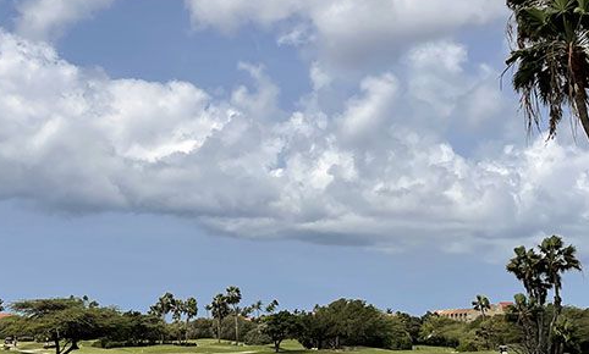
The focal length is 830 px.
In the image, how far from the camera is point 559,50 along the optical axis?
3930 centimetres

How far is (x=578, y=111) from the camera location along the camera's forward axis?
39.4 m

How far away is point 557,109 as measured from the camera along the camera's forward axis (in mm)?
40444

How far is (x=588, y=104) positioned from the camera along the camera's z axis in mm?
40168

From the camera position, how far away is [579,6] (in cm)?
3897

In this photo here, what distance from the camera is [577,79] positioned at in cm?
3919

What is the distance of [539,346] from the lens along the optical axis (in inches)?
3151

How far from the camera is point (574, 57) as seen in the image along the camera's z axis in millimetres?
38877

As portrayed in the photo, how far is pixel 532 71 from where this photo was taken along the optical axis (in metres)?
41.0
